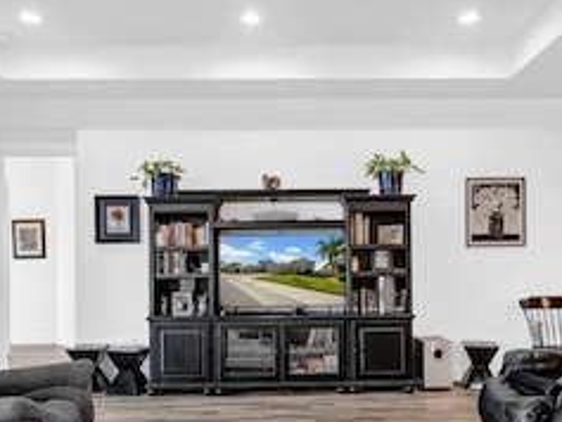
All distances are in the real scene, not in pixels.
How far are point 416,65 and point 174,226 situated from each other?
8.65ft

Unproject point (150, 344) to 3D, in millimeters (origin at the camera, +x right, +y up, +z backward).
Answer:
(-1199, -1263, -5867)

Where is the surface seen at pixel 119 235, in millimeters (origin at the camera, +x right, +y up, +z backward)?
(-1589, -277, -6408)

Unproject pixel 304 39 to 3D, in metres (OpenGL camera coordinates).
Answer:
(0.21, 1.40, -5.51)

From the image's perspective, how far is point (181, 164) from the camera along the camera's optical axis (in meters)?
6.38

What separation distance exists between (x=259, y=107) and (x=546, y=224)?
304 centimetres

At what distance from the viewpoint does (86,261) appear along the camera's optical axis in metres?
6.41

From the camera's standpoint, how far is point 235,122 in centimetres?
636

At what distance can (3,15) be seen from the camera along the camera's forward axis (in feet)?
16.3

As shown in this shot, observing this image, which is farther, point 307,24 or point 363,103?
point 363,103

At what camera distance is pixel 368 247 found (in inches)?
237

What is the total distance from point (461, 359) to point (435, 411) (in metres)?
1.33

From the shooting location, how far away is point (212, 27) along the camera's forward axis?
206 inches

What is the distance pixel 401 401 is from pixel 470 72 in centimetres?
292

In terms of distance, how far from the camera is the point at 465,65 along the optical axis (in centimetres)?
573

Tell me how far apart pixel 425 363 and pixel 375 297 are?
763 mm

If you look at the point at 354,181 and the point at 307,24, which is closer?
the point at 307,24

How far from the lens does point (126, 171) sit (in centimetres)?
640

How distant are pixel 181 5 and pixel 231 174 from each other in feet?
6.35

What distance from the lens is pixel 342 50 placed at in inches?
225
